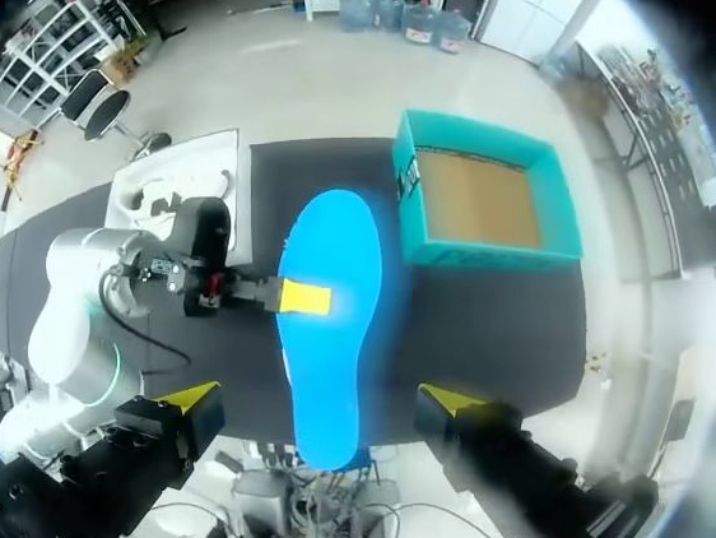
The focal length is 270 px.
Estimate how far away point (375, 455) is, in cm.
113.0
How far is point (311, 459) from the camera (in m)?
0.219
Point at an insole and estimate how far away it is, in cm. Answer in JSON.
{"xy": [333, 253], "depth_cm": 22.4}
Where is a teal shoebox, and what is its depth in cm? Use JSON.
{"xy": [486, 202], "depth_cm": 53.5}
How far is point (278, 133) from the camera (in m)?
1.434
